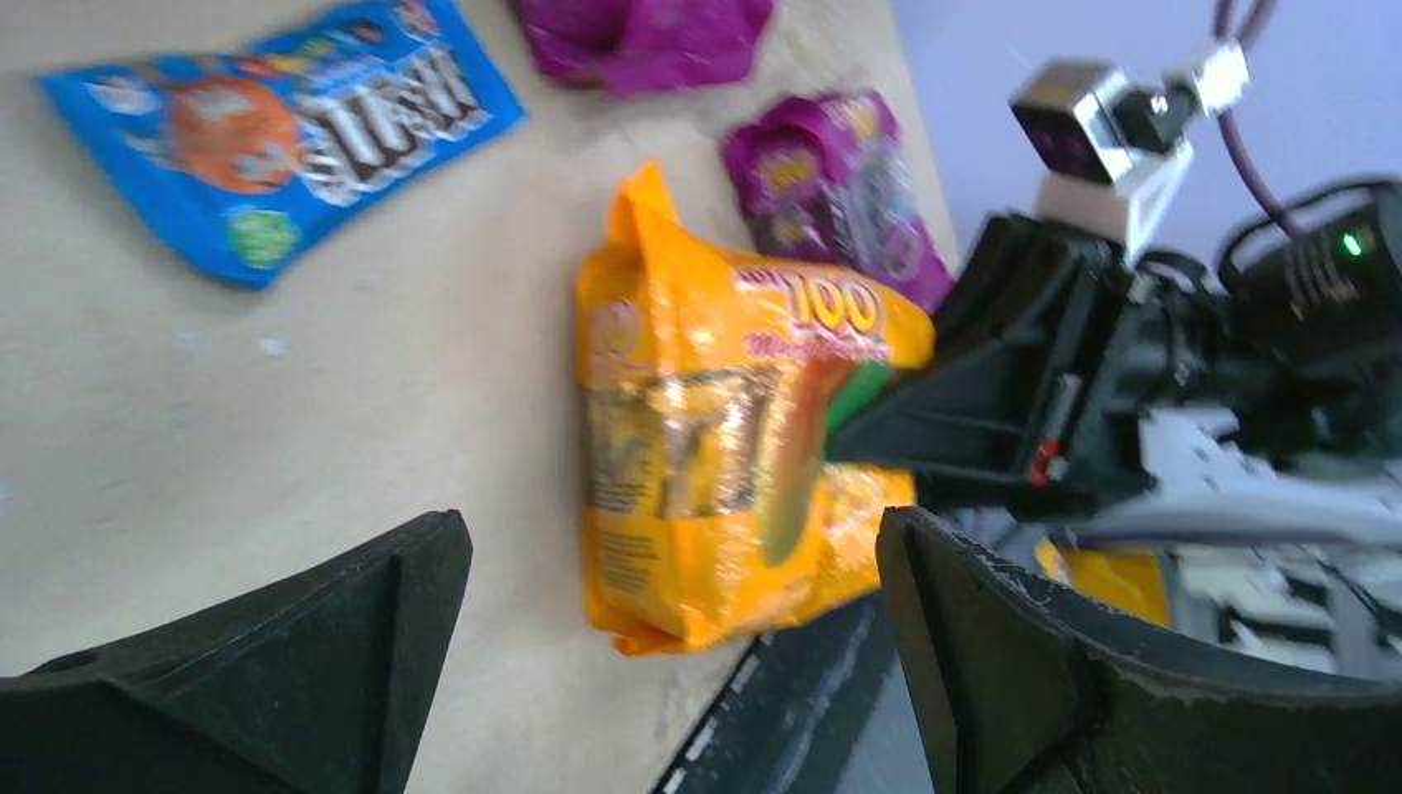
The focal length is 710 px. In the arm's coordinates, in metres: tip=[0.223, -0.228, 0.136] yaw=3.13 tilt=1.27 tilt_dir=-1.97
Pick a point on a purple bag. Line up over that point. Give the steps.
Purple bag: pixel (635, 45)
Spot straight below the gripper: (381, 544)
Error right in the image ≈ 0.051 m
Error up in the image ≈ 0.194 m
Image right, in the arm's axes = (cos(yaw), sin(yaw)) = (cos(3.13), sin(3.13)) = (-1.000, 0.012)
Image up, in the arm's axes = (-sin(yaw), cos(yaw)) = (-0.012, -1.000)
Move = error right × image right + error up × image up = 0.051 × (-1.000, 0.012) + 0.194 × (-0.012, -1.000) = (-0.053, -0.193) m
Target = tip + move = (0.223, -0.228) + (-0.053, -0.193) = (0.170, -0.421) m
Length of the move = √((-0.053)² + (-0.193)²) = 0.200 m
Lined up already (within 0.02 m)? 0.200 ≥ 0.02, so no
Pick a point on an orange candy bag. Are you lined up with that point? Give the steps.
Orange candy bag: pixel (738, 348)
Spot straight below the gripper: (381, 544)
Error right in the image ≈ 0.081 m
Error up in the image ≈ 0.070 m
Image right, in the arm's axes = (cos(yaw), sin(yaw)) = (cos(3.13), sin(3.13)) = (-1.000, 0.012)
Image up, in the arm's axes = (-sin(yaw), cos(yaw)) = (-0.012, -1.000)
Move = error right × image right + error up × image up = 0.081 × (-1.000, 0.012) + 0.070 × (-0.012, -1.000) = (-0.082, -0.069) m
Target = tip + move = (0.223, -0.228) + (-0.082, -0.069) = (0.141, -0.297) m
Length of the move = √((-0.082)² + (-0.069)²) = 0.107 m
Lined up (within 0.02 m)? 0.107 ≥ 0.02, so no
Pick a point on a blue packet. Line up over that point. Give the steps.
Blue packet: pixel (255, 141)
Spot straight below the gripper: (381, 544)
Error right in the image ≈ -0.060 m
Error up in the image ≈ 0.104 m
Image right, in the arm's axes = (cos(yaw), sin(yaw)) = (cos(3.13), sin(3.13)) = (-1.000, 0.012)
Image up, in the arm's axes = (-sin(yaw), cos(yaw)) = (-0.012, -1.000)
Move = error right × image right + error up × image up = -0.060 × (-1.000, 0.012) + 0.104 × (-0.012, -1.000) = (0.059, -0.105) m
Target = tip + move = (0.223, -0.228) + (0.059, -0.105) = (0.282, -0.333) m
Length of the move = √(0.059² + (-0.105)²) = 0.120 m
Lined up already (within 0.02 m)? 0.120 ≥ 0.02, so no
